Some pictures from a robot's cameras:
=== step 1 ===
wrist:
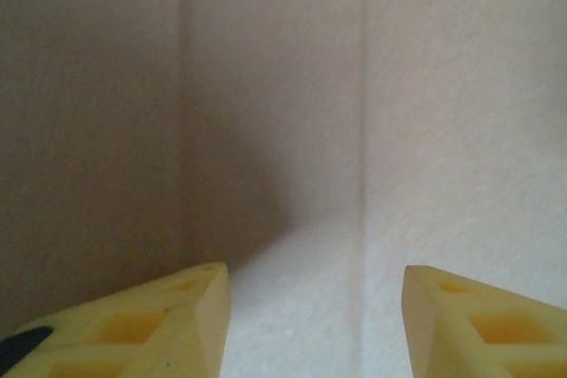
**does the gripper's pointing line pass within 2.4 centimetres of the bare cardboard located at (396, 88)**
no

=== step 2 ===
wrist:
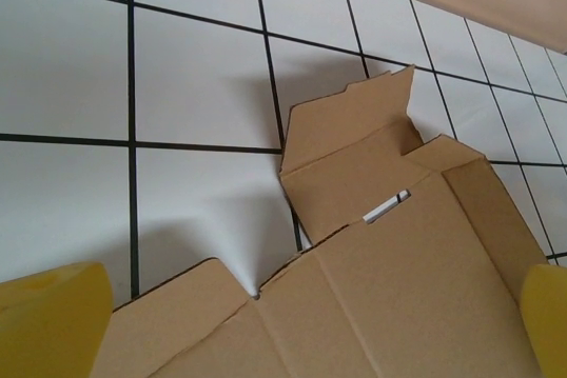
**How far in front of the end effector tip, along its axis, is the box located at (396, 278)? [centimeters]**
14.9 centimetres

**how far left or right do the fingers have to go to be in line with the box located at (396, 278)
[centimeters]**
right 5.9 centimetres

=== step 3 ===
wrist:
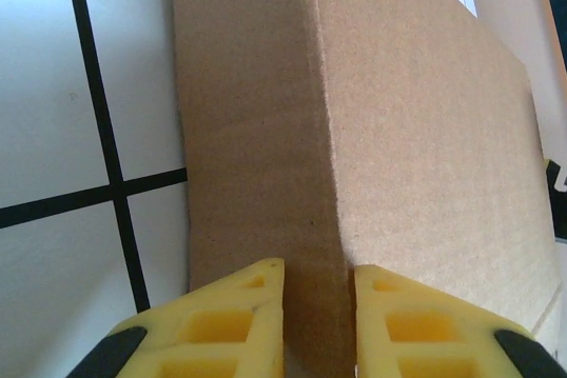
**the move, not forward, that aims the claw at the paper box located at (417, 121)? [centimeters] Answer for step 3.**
right 3.2 centimetres / up 1.7 centimetres

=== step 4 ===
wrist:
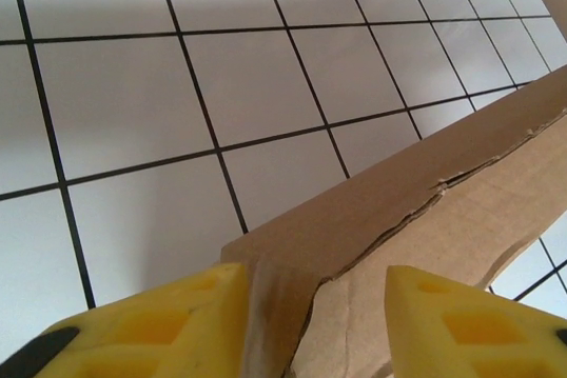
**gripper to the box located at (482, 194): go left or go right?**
right

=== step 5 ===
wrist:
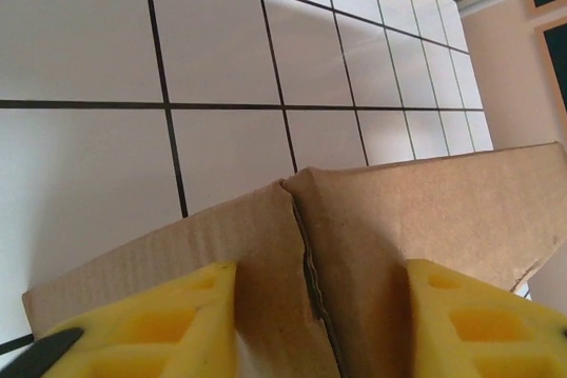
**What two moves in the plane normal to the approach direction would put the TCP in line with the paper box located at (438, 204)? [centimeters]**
right 3.4 centimetres / up 0.4 centimetres

